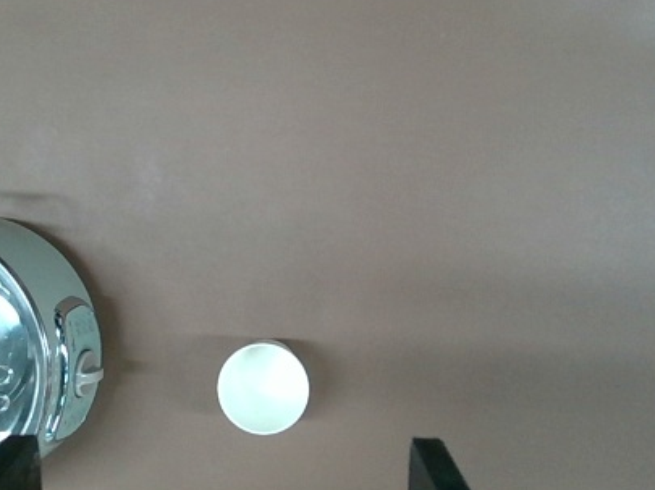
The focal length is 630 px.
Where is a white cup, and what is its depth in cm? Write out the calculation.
Position in the image: (264, 382)
Endpoints: (242, 348), (283, 429)
Size in the image = sqrt((283 - 242)**2 + (429 - 348)**2) = 91 px
True size ~ 7.6 cm
Depth = focal length * true size / size in the image = 630 * 7.6 / 91 = 52.6 cm
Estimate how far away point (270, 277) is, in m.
0.610
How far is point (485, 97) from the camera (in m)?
0.598
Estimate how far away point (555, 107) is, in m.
0.594
